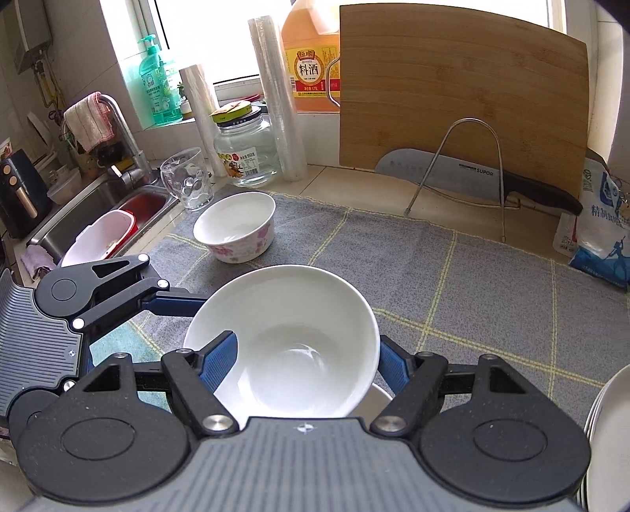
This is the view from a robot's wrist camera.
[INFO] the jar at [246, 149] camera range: 46.4 cm
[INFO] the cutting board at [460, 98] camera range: 28.7 cm
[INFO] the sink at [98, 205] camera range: 84.8 cm
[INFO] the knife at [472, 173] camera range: 31.8 cm
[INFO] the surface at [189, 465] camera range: 4.2 cm
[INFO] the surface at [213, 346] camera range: 11.4 cm
